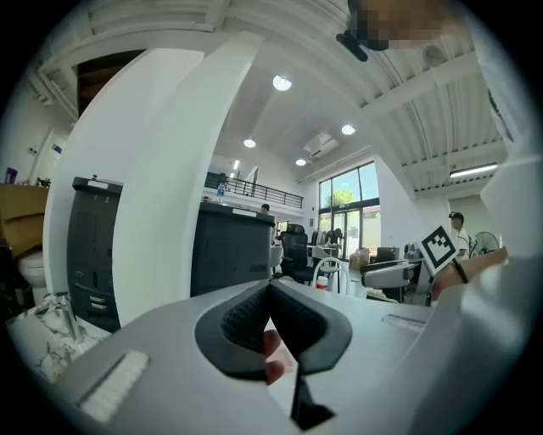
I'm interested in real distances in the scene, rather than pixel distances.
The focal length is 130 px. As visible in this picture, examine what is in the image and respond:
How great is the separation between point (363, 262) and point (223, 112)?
203.15 inches

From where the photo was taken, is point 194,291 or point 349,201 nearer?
point 194,291

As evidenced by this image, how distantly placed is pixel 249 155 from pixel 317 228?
16.584ft

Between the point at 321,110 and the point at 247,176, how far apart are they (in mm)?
4475

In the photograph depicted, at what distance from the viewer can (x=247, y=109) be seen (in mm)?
4131

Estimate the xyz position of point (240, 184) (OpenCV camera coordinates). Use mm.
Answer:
(-1541, -1638, 6208)

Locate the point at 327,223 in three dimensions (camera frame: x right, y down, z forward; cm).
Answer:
(283.0, 28.0, 608.9)

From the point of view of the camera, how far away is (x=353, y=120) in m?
3.46

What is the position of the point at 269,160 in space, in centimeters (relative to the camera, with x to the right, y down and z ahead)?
(-10.0, -299.0, 633.9)

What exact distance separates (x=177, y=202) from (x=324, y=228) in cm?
661.2

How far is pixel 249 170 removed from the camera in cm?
630.0

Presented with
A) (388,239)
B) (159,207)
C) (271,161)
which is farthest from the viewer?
(271,161)

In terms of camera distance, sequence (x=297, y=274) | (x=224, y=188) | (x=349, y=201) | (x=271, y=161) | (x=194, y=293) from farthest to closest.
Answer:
(x=271, y=161) > (x=349, y=201) > (x=297, y=274) > (x=224, y=188) > (x=194, y=293)

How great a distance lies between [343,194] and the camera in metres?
5.59

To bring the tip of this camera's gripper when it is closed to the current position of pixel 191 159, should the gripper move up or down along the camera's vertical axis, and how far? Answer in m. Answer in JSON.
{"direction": "up", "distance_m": 0.238}

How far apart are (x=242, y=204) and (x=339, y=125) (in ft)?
17.65

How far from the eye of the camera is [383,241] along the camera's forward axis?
11.763 ft

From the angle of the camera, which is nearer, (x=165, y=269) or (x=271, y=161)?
(x=165, y=269)

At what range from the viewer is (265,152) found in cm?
612.3

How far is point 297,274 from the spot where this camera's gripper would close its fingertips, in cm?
169.0

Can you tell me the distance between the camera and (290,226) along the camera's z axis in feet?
6.85

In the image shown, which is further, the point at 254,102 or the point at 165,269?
the point at 254,102

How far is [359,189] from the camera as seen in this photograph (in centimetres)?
487.6

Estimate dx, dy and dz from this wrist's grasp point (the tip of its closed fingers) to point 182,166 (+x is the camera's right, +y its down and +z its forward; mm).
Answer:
(-272, -204, 213)

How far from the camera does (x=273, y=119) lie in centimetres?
444.3

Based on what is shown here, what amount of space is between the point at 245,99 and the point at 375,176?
590.3 cm

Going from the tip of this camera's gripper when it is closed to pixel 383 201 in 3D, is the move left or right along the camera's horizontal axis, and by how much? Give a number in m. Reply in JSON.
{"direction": "right", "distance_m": 4.066}
